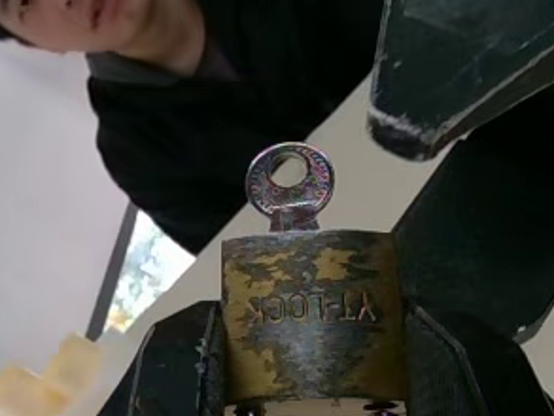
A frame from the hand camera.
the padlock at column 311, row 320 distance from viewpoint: 3.7 inches
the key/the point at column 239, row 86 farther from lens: the point at column 239, row 86
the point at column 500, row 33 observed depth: 2.9 inches
